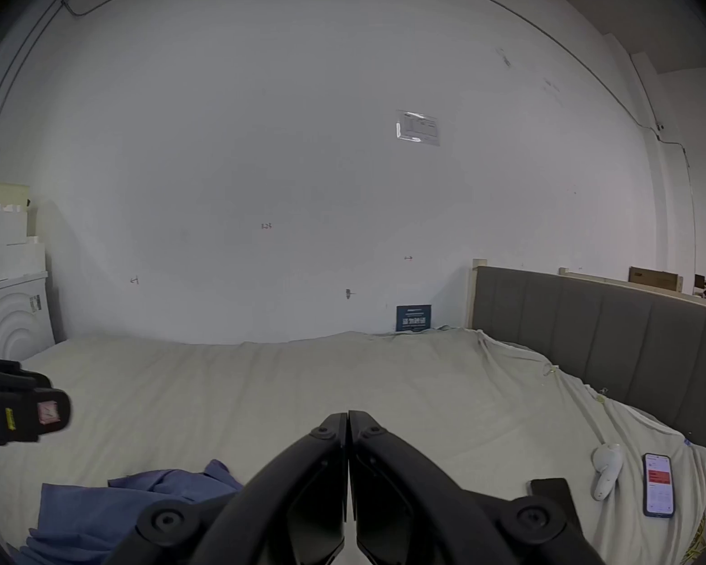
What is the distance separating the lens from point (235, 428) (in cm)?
42.7

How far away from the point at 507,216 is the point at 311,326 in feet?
3.853

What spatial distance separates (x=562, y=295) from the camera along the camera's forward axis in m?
0.625

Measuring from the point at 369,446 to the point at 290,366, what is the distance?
72.3 cm

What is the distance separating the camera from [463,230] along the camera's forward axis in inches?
46.31

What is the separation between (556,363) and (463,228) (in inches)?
30.34

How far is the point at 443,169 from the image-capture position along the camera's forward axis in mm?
1122

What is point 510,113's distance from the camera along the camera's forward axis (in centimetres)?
117.5

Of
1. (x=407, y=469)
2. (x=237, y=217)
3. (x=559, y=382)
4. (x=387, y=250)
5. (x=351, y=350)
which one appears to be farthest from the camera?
(x=387, y=250)

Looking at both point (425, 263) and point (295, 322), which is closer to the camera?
point (295, 322)

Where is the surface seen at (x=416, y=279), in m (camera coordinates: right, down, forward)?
(0.287, -0.014, 1.151)

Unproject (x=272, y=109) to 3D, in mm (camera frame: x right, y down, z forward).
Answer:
(-348, -761, 932)

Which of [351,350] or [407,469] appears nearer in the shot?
[407,469]

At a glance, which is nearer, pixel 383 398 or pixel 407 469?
pixel 407 469

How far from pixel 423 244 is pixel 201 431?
107.9cm

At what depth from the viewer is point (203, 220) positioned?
932mm

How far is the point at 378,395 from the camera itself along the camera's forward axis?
57.8cm

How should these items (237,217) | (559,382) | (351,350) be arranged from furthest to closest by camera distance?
(237,217)
(351,350)
(559,382)

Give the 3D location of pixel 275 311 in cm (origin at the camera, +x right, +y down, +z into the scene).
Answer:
(-32.1, 11.9, 103.4)

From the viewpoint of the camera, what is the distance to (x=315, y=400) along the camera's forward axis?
0.554 metres

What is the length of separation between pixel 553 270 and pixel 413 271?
1050 millimetres

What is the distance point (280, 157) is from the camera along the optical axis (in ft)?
3.182

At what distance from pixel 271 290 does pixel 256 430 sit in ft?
2.179
